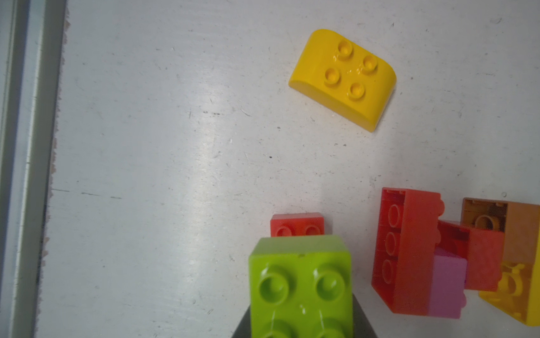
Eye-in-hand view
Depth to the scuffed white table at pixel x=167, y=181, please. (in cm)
14.3 centimeters
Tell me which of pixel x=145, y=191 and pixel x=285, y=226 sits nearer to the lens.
pixel x=285, y=226
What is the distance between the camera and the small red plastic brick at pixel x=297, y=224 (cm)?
11.9 centimeters
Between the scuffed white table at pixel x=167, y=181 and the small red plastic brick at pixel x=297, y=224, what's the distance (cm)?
8.8 centimeters
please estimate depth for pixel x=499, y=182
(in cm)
13.8 centimeters
